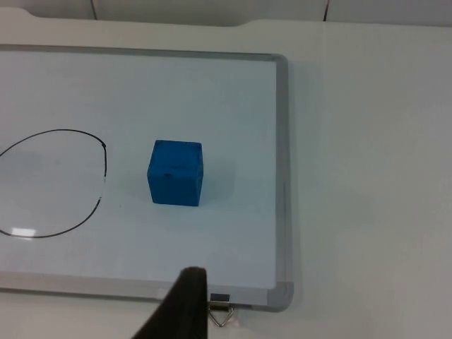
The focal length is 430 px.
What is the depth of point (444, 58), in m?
0.634
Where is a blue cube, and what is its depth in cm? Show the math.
Position in the image: (176, 173)
Opposite edges: (173, 204), (177, 141)
Span in pixels = √((177 − 173)² + (204 − 141)²) = 63 px
Real span ≈ 6.7 cm
Distance = focal length × real span ÷ span in pixels = 430 × 6.7 ÷ 63 = 45.7 cm
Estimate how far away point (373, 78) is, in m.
0.607
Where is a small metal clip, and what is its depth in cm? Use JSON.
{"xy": [220, 311], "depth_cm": 39.2}
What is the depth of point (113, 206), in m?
0.464
